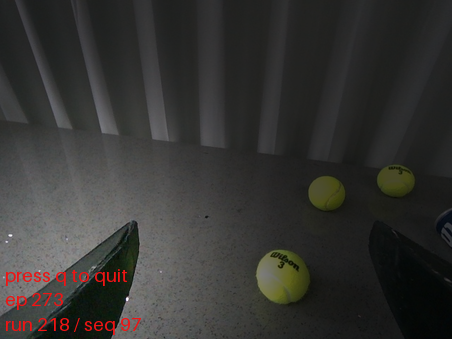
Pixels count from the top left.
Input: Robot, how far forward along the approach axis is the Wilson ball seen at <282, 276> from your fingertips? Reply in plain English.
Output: Counting only the direction the gripper points, the Wilson ball seen at <282, 276> is ahead of the jaw tips by 16.3 cm.
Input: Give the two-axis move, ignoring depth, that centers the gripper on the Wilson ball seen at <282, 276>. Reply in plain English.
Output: The end effector points straight at the Wilson ball seen at <282, 276> after shifting 6.3 cm to the right and 21.8 cm down.
